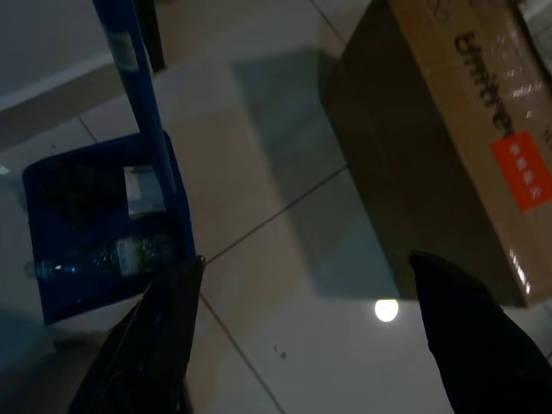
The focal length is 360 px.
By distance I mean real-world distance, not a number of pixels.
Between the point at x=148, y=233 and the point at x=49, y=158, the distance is 19.9 centimeters.
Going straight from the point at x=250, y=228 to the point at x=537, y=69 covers 51.4 centimeters.
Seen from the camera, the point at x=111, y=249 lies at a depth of 58.0 centimeters.
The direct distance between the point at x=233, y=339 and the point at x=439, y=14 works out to 60.2 centimeters.
